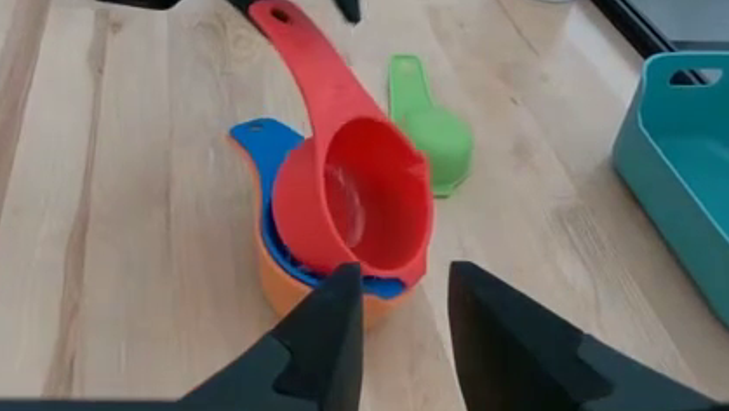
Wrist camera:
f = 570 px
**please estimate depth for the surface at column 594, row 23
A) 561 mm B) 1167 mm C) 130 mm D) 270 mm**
A) 561 mm

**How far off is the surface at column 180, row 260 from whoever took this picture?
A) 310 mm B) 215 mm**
A) 310 mm

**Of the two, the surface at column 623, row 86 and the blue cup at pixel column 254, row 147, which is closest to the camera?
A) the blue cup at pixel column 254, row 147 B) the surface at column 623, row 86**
A) the blue cup at pixel column 254, row 147

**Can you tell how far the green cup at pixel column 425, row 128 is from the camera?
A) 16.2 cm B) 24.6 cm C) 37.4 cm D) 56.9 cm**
C) 37.4 cm

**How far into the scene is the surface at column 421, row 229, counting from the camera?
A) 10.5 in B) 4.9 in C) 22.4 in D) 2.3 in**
A) 10.5 in

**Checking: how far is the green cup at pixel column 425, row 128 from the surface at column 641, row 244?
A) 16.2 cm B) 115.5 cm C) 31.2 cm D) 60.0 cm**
A) 16.2 cm

